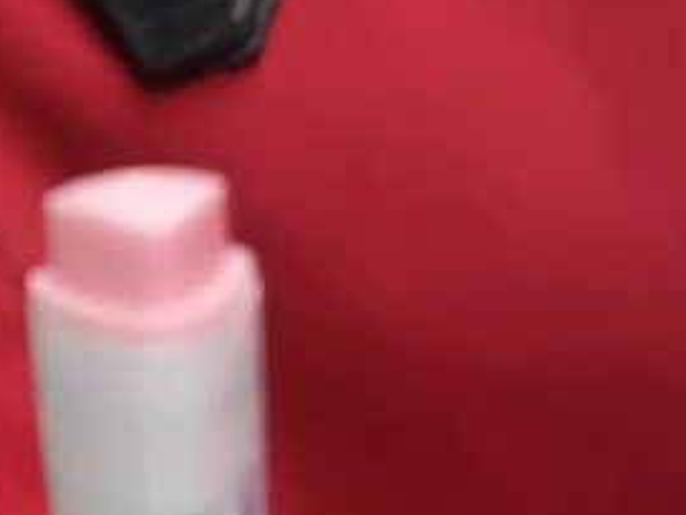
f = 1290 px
distance camera the surface at column 450, row 374 -> ~13.7 cm.
Report the depth value at the surface at column 369, row 415. -> ~14.2 cm.
How far from the surface at column 450, row 374 is the surface at column 472, row 405? -> ~0.4 cm.
Is the surface at column 651, row 258 at less than 6 cm from the camera? -> No.
Any idea how far the surface at column 369, row 415 is from the surface at column 651, row 258? -> ~3.5 cm.
For this image, determine the depth of the surface at column 422, row 374. -> ~13.8 cm.
